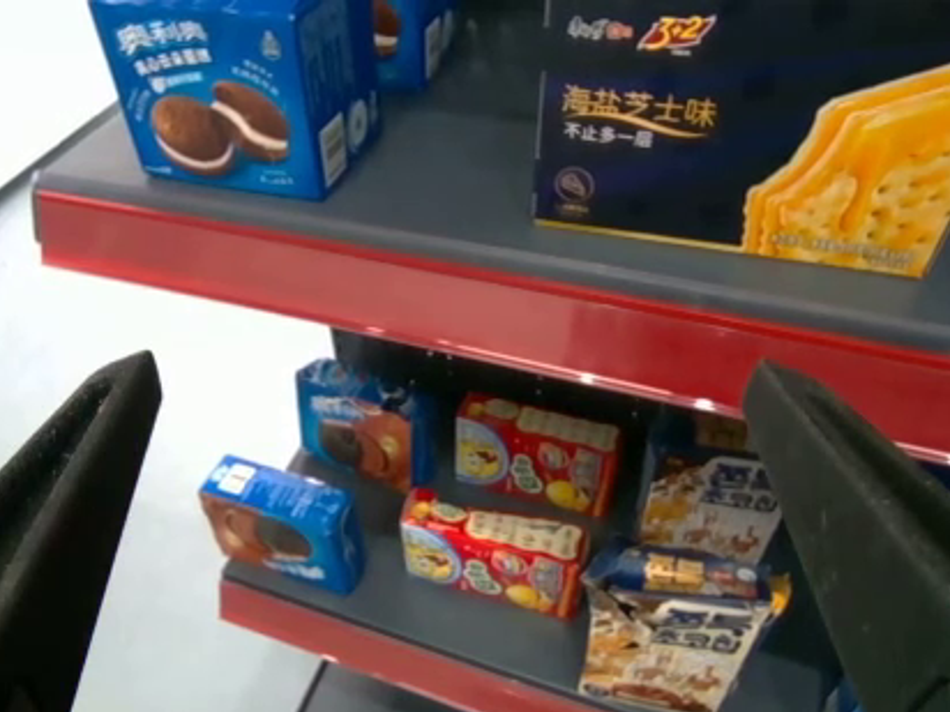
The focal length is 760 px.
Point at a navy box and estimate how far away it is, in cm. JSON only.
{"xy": [245, 72], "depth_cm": 32.6}
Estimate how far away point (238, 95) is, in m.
0.335
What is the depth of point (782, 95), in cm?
26.8
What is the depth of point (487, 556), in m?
0.601
